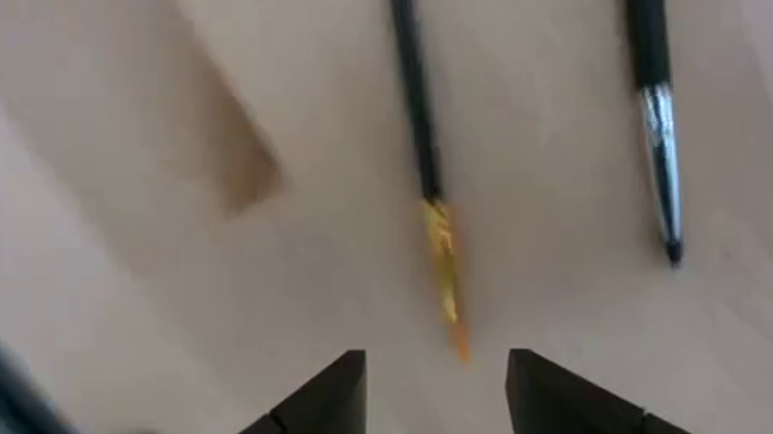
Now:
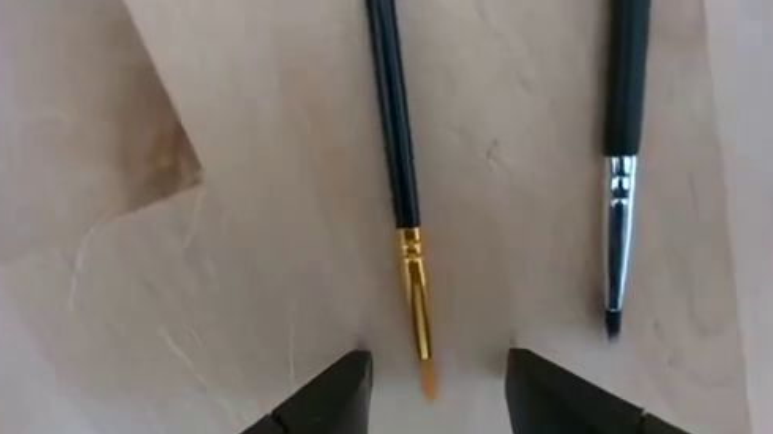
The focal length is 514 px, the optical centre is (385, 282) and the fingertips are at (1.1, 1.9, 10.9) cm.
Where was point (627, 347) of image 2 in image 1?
[693, 274]
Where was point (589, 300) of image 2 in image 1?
[645, 235]
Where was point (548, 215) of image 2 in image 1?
[594, 161]
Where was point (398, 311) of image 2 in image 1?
[432, 279]
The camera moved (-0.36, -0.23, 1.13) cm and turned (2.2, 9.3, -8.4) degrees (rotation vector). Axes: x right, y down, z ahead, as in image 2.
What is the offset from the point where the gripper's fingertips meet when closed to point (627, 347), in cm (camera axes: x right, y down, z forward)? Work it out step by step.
Same point in image 1: (693, 274)
Lens distortion: small
Corrected for the turn = (693, 274) rotated by (-2.2, -9.3, 8.4) degrees = (586, 329)
Shift in x = 586 - 627 = -41 px
Pixels from centre = 586 - 385 = 201 px
Depth = (focal length * move right - pixels from centre * move ahead) / shift = (514 * (-0.36) - 201 * 1.13) / (-41) = (-185.04 - 227.13) / (-41) = -412.17 / (-41) = 10.1 cm
Right of the camera = (x - centre x) * depth / focal length = (627 - 385) * 10.1 / 514 = 4.8 cm
Down from the camera = (y - centre y) * depth / focal length = (347 - 282) * 10.1 / 514 = 1.3 cm
From the fingertips = (right, down, depth) - fingertips = (4.8, 1.3, 10.1) - (1.1, 1.9, 10.9) = (3.7, -0.6, -0.8) cm
Is that point where the fingertips would close? maybe
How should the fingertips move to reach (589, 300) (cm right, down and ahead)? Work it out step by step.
Same point in image 1: (645, 235)
Lens distortion: small
Corrected for the turn = (645, 235) rotated by (-2.2, -9.3, 8.4) degrees = (550, 287)
Shift in x = 550 - 589 = -39 px
Pixels from centre = 550 - 385 = 165 px
Depth = (focal length * move right - pixels from centre * move ahead) / shift = (514 * (-0.36) - 165 * 1.13) / (-39) = (-185.04 - 186.45) / (-39) = -371.49 / (-39) = 9.5 cm
Right of the camera = (x - centre x) * depth / focal length = (589 - 385) * 9.5 / 514 = 3.8 cm
Down from the camera = (y - centre y) * depth / focal length = (300 - 282) * 9.5 / 514 = 0.3 cm
From the fingertips = (right, down, depth) - fingertips = (3.8, 0.3, 9.5) - (1.1, 1.9, 10.9) = (2.7, -1.6, -1.4) cm
Is that point where the fingertips would close? no
